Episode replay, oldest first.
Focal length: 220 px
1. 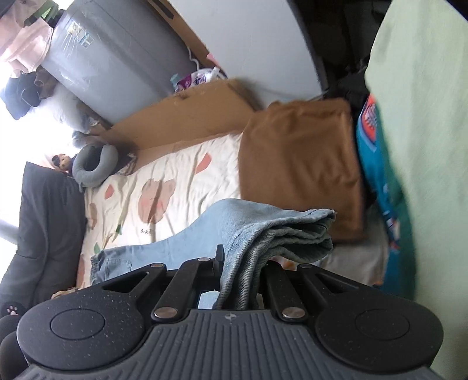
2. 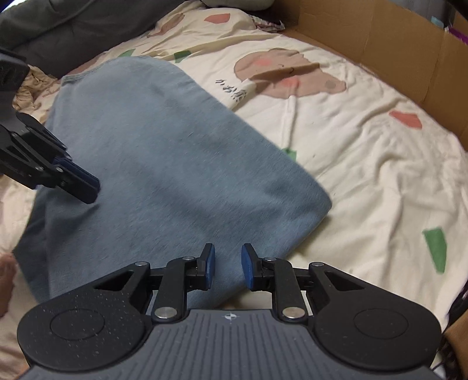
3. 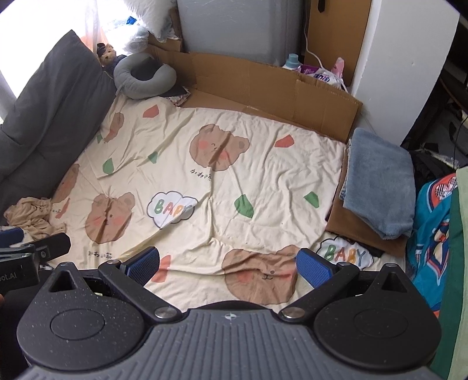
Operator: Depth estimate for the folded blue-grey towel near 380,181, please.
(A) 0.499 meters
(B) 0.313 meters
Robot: A
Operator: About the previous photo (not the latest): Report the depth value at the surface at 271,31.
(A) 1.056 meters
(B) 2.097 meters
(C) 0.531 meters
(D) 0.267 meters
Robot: C
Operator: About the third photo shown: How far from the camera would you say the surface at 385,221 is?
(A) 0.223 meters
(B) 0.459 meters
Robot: B
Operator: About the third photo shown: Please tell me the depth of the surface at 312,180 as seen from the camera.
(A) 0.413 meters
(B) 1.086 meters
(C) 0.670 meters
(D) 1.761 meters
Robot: C
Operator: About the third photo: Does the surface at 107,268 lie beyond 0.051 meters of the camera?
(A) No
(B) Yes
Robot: B
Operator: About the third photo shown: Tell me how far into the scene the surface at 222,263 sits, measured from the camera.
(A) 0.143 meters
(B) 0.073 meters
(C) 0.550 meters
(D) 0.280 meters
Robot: C
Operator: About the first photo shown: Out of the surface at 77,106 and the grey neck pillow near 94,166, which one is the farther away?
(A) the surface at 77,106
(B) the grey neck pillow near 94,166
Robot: B
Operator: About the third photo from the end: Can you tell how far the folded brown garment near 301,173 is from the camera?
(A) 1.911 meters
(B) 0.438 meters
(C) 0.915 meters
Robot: B
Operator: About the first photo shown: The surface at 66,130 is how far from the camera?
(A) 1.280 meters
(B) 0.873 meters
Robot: B
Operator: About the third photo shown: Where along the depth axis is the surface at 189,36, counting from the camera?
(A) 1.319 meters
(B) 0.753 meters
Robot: B
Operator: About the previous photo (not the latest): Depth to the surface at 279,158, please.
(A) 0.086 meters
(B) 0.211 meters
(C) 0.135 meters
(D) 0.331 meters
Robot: B
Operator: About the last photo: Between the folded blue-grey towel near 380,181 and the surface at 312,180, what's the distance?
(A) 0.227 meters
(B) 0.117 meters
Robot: A
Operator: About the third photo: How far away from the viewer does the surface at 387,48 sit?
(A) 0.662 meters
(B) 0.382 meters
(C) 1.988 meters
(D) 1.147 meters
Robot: B
